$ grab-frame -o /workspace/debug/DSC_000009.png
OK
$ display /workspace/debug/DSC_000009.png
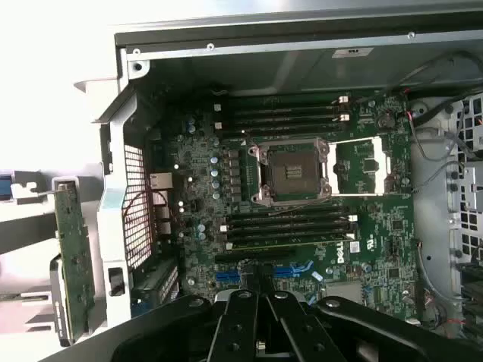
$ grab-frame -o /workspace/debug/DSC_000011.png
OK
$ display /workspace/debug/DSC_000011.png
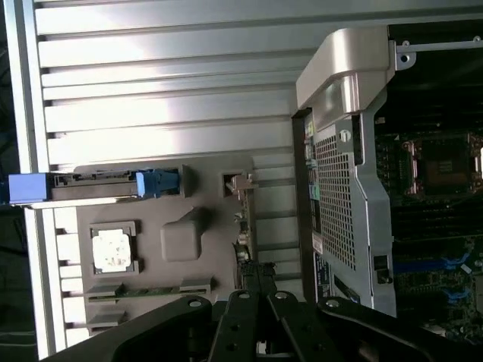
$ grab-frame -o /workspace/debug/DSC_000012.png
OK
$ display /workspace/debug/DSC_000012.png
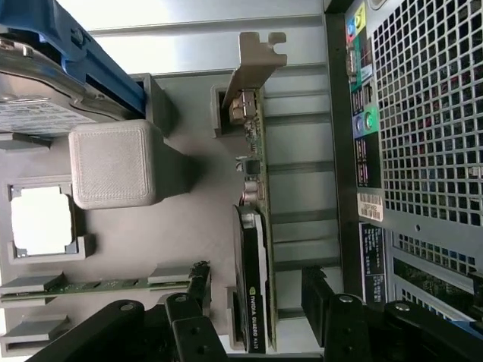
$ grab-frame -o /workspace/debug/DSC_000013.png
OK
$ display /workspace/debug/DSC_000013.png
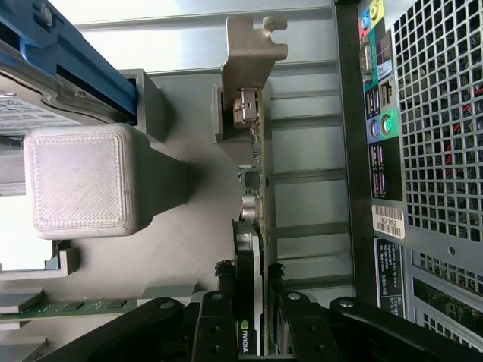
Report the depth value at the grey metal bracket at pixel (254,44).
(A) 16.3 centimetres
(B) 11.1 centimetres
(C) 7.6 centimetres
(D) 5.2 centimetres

(B) 11.1 centimetres

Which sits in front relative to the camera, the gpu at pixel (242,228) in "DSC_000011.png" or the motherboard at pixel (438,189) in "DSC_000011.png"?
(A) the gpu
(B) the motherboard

(A) the gpu

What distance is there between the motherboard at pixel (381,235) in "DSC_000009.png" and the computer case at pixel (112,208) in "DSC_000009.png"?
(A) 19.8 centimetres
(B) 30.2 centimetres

(B) 30.2 centimetres

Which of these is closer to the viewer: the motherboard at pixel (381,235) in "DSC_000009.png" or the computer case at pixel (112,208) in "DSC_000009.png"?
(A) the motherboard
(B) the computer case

(B) the computer case

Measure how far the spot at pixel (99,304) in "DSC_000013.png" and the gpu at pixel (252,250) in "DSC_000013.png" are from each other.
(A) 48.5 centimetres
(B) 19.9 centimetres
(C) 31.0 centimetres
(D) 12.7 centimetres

(D) 12.7 centimetres

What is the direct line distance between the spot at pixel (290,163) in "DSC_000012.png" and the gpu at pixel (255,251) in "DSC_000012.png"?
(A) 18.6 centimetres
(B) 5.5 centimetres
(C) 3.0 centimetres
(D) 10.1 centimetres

(D) 10.1 centimetres

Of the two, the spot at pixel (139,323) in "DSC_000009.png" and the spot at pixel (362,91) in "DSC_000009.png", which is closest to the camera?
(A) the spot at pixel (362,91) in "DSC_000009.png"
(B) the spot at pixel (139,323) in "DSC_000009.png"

(B) the spot at pixel (139,323) in "DSC_000009.png"

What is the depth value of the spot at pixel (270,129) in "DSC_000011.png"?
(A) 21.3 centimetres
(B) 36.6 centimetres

(B) 36.6 centimetres

